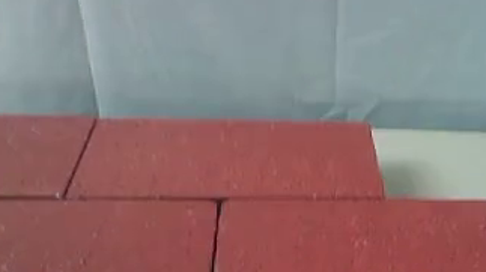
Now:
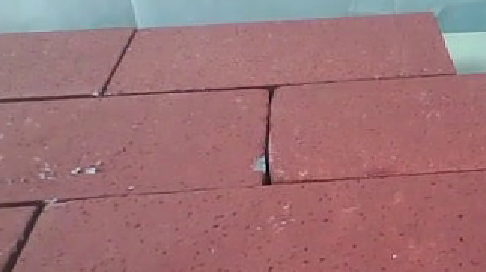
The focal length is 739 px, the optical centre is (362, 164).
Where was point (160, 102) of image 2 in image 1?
[118, 210]
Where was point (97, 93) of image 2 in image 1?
[59, 196]
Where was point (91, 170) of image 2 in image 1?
out of view
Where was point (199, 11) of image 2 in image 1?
[154, 89]
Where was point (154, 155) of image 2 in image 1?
[111, 270]
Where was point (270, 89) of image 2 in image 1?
[218, 202]
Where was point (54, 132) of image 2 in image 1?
[20, 238]
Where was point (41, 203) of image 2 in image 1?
out of view
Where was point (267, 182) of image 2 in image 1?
out of view
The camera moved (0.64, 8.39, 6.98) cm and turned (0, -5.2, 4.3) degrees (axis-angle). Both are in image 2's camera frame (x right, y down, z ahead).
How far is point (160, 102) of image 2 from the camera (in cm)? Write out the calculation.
In image 1: (118, 210)
Lens distortion: small
Corrected for the turn = (118, 210) rotated by (0, 5.2, -4.3) degrees = (194, 224)
Disparity in y = 224 − 102 = 122 px
Pixels from centre = 224 − 164 = 60 px
Depth = (focal length × move down − pixels from centre × move ahead) ÷ disparity = (739 × 8.39 − 60 × 6.98) ÷ 122 = (6200.21 − 418.8) ÷ 122 = 5781.41 ÷ 122 = 47.4 cm
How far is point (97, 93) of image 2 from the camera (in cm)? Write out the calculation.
In image 1: (59, 196)
Lens distortion: small
Corrected for the turn = (59, 196) rotated by (0, 5.2, -4.3) degrees = (138, 214)
Disparity in y = 214 − 93 = 121 px
Pixels from centre = 214 − 164 = 50 px
Depth = (focal length × move down − pixels from centre × move ahead) ÷ disparity = (739 × 8.39 − 50 × 6.98) ÷ 121 = (6200.21 − 349) ÷ 121 = 5851.21 ÷ 121 = 48.4 cm
